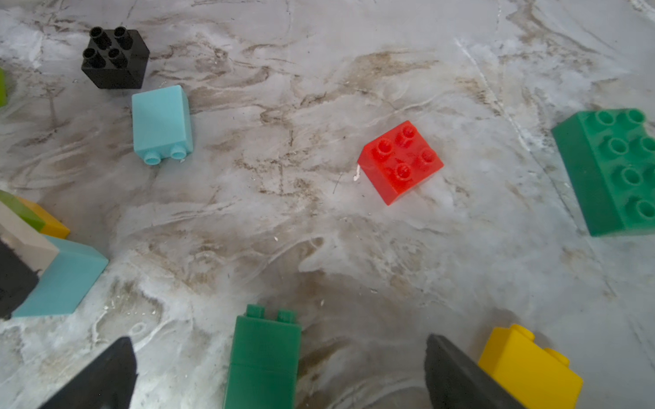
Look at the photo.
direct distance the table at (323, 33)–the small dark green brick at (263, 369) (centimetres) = 20
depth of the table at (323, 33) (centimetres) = 21
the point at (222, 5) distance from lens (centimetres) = 21
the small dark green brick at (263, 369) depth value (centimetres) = 14
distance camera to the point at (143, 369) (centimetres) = 14
